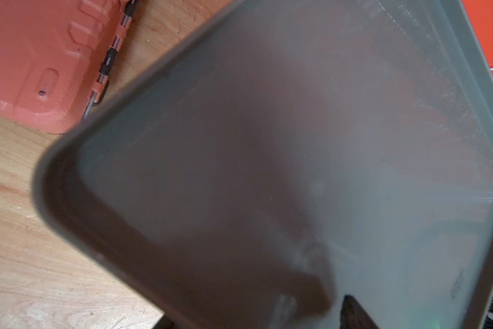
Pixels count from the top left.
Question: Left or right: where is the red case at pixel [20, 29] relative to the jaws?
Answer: Should be left.

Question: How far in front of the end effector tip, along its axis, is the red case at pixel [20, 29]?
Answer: The red case at pixel [20, 29] is 134 millimetres ahead.

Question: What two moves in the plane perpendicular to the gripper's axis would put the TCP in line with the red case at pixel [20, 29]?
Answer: The in-plane displacement from the gripper axis to the red case at pixel [20, 29] amounts to 175 millimetres left and 97 millimetres up.

